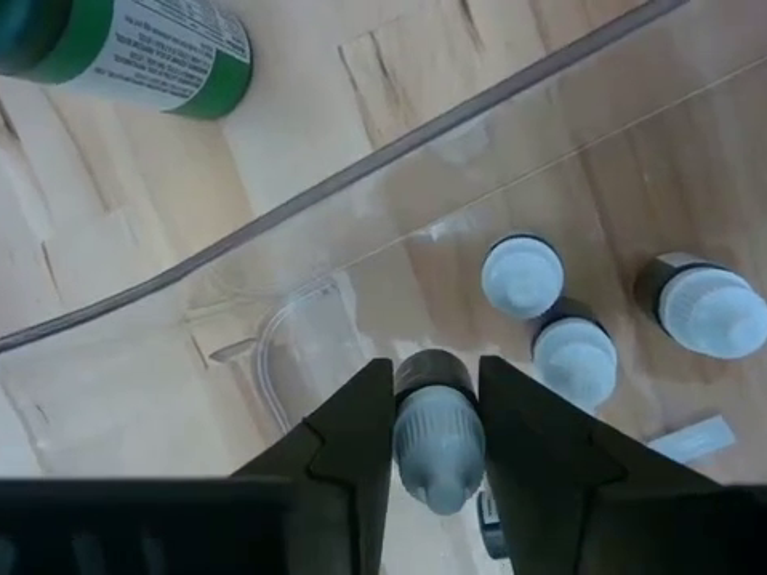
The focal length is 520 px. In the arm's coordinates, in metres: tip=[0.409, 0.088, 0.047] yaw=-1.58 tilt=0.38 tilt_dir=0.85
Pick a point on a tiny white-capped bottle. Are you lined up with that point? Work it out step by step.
Tiny white-capped bottle: pixel (522, 269)
Going straight down, the gripper lands at: (441, 384)
Offset right in the picture ≈ 0.016 m
Offset up in the picture ≈ 0.024 m
Picture right, in the arm's axes = (cos(yaw), sin(yaw)) = (cos(-1.58), sin(-1.58)) = (-0.009, -1.000)
Picture up, in the arm's axes = (-sin(yaw), cos(yaw)) = (1.000, -0.009)
Move = offset right * picture right + offset up * picture up = 0.016 * (-0.009, -1.000) + 0.024 * (1.000, -0.009) = (0.024, -0.016) m
Goal = tip + move = (0.409, 0.088) + (0.024, -0.016) = (0.433, 0.072) m
Length of the move = sqrt(0.024^2 + (-0.016)^2) = 0.029 m
Lined up (within 0.02 m)? 0.029 >= 0.02, so no
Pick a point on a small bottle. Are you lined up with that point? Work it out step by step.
Small bottle: pixel (703, 303)
Going straight down, the gripper lands at: (441, 384)
Offset right in the picture ≈ 0.051 m
Offset up in the picture ≈ 0.017 m
Picture right, in the arm's axes = (cos(yaw), sin(yaw)) = (cos(-1.58), sin(-1.58)) = (-0.009, -1.000)
Picture up, in the arm's axes = (-sin(yaw), cos(yaw)) = (1.000, -0.009)
Move = offset right * picture right + offset up * picture up = 0.051 * (-0.009, -1.000) + 0.017 * (1.000, -0.009) = (0.017, -0.051) m
Goal = tip + move = (0.409, 0.088) + (0.017, -0.051) = (0.426, 0.037) m
Length of the move = sqrt(0.017^2 + (-0.051)^2) = 0.054 m
Lined up (within 0.02 m)? 0.054 >= 0.02, so no
